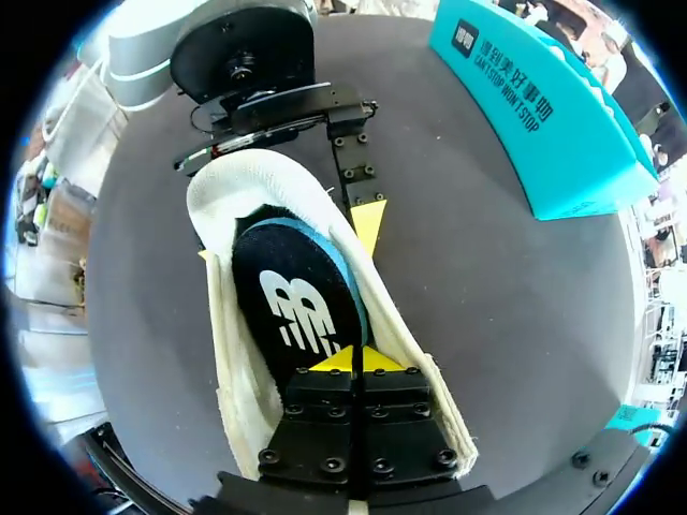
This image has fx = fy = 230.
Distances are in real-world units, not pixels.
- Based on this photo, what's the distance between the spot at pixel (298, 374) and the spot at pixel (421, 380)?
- roughly 48 mm
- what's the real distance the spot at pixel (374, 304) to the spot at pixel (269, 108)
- roughly 117 mm
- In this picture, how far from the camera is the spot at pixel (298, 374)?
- roughly 81 mm
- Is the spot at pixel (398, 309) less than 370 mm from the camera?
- yes
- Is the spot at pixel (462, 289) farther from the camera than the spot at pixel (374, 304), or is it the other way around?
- the spot at pixel (462, 289)
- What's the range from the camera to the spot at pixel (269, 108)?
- roughly 96 mm
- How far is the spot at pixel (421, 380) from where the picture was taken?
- roughly 76 mm
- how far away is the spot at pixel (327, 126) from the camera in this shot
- roughly 116 mm
